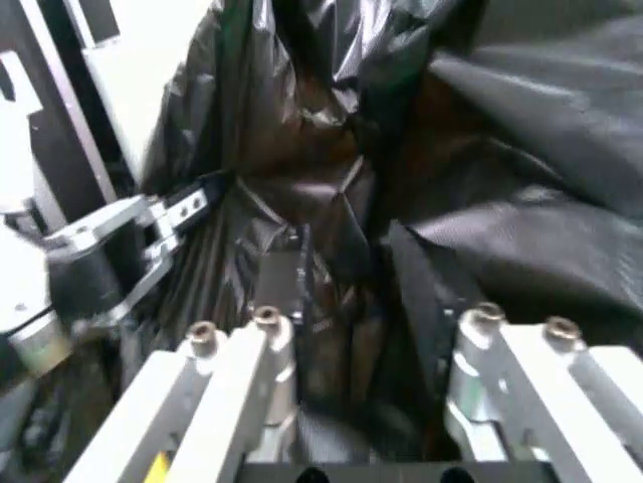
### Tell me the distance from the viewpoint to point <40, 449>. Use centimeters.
48.9 centimeters

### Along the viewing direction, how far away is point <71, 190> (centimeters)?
92.4 centimeters

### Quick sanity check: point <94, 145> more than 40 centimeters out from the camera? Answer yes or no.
Yes

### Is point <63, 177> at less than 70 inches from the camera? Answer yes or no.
Yes

